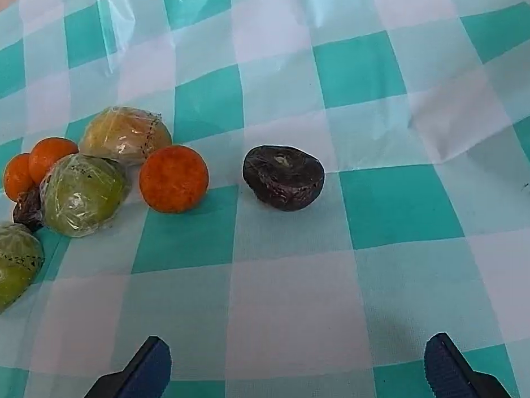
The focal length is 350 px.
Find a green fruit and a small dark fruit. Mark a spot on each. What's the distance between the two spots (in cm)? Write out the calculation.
Green fruit: pixel (82, 192), depth ≈ 17.8 cm
Small dark fruit: pixel (286, 179), depth ≈ 16.5 cm
Difference across the image ≈ 12.4 cm
Depth difference = 17.8 − 16.5 = 1.3 cm
Straight-line distance = √(difference across the image² + depth difference²) = √(12.4² + 1.3²) = 12.5 cm
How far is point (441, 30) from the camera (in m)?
0.199
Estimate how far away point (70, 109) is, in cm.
25.7
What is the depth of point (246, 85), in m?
0.235
